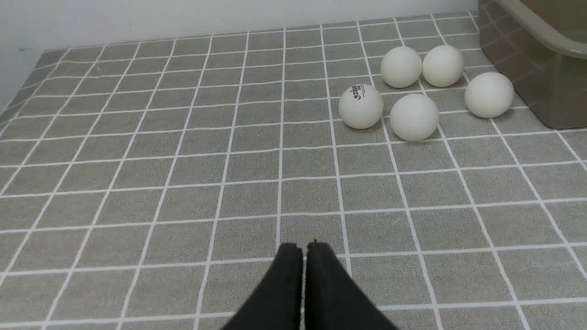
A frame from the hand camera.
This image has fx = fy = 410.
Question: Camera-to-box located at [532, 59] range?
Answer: 33.8 cm

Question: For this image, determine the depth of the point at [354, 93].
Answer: 35.9 cm

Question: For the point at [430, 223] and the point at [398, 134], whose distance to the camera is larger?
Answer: the point at [398, 134]

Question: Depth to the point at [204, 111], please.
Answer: 41.2 cm

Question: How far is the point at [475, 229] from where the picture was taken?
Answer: 28.7 cm

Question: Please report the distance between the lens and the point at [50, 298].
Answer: 26.5 cm

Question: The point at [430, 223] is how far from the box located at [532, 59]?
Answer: 16.7 cm

